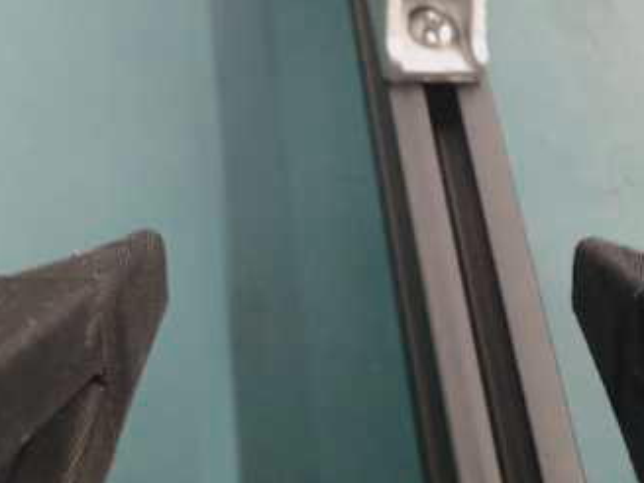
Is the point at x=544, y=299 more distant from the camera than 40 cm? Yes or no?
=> no
